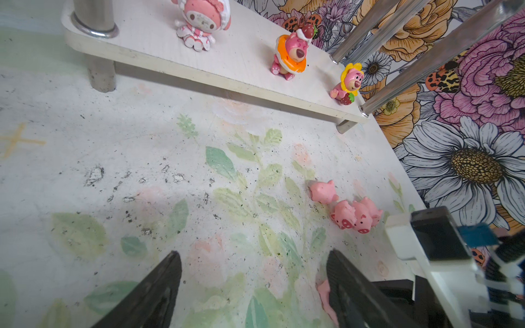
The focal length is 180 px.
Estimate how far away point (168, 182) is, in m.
0.19
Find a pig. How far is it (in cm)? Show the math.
Location: (323, 194)
Opposite edges: (310, 196), (335, 188)
Span in pixels = √((335 − 310)² + (196 − 188)²) = 26 px
Physical span ≈ 4.1 cm
Distance from the camera = focal length × physical span / span in pixels = 180 × 4.1 / 26 = 28.4 cm
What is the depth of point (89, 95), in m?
0.19
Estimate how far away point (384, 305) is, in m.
0.06
